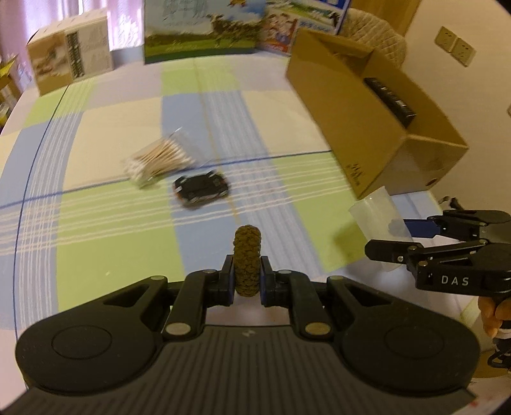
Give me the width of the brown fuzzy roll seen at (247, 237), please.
15mm.
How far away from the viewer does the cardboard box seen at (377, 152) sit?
267mm.
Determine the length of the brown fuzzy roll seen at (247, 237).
42mm.
